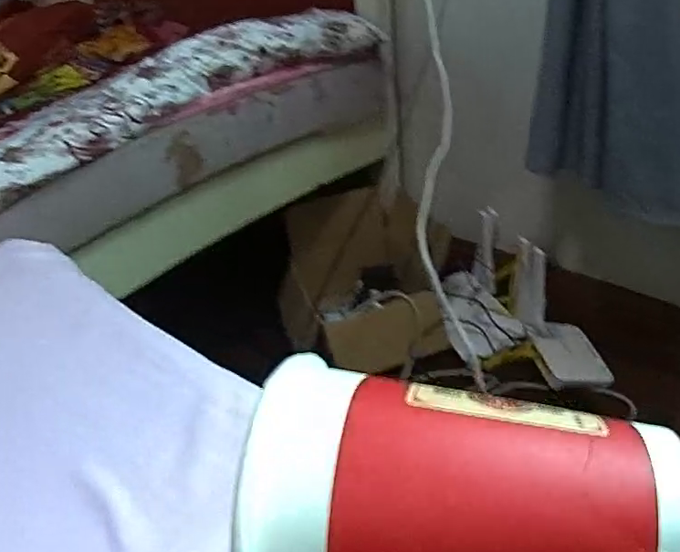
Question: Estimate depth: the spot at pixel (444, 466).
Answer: 8.6 centimeters

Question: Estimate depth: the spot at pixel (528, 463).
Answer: 8.6 centimeters

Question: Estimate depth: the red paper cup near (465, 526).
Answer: 7.9 centimeters

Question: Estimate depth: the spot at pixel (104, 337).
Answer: 31.8 centimeters

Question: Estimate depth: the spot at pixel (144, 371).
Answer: 27.7 centimeters

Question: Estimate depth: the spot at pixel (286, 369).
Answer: 10.4 centimeters

